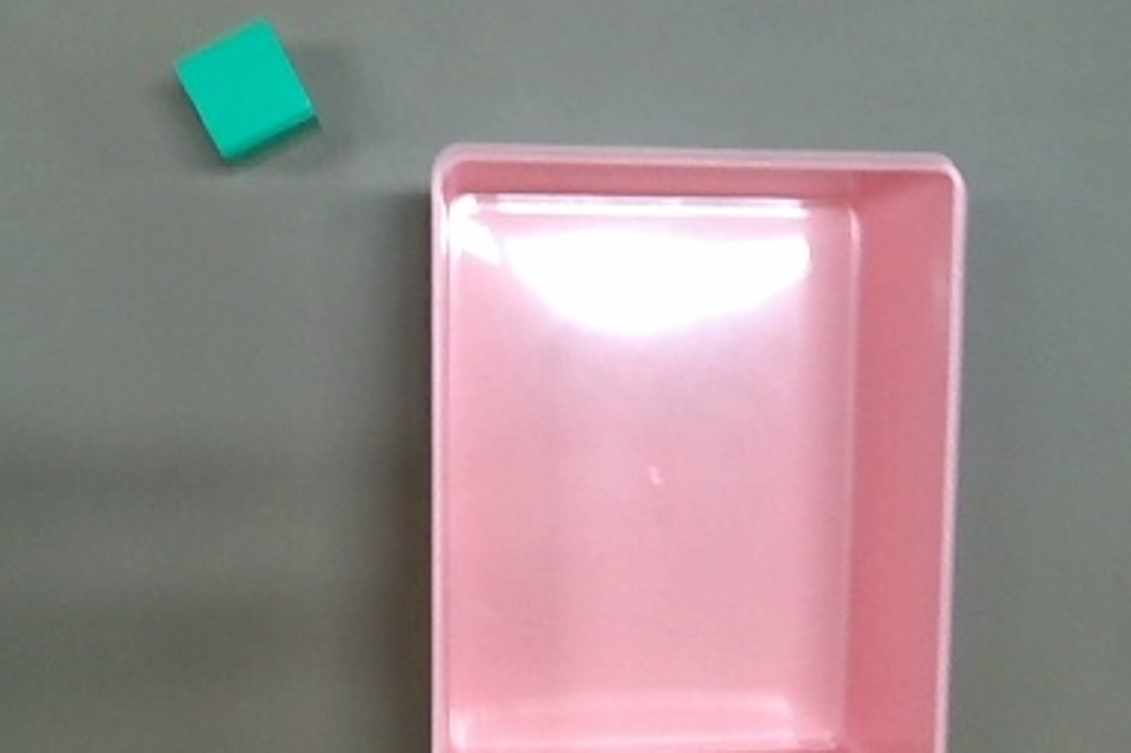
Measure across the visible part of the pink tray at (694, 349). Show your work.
True span ≈ 25.5 cm
Opposite edges: (436, 505), (950, 505)
Apparent span = 950 − 436 = 514 px
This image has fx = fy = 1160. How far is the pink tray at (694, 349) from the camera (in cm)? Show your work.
Depth = focal length × true span ÷ apparent span = 1160 × 25.5 ÷ 514 = 57.5 cm
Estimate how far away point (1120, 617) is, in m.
0.649
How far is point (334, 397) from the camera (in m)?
0.598
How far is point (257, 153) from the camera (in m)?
0.569
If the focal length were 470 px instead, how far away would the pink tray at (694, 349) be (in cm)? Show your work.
Depth = focal length × true span ÷ apparent span = 470 × 25.5 ÷ 514 = 23.3 cm
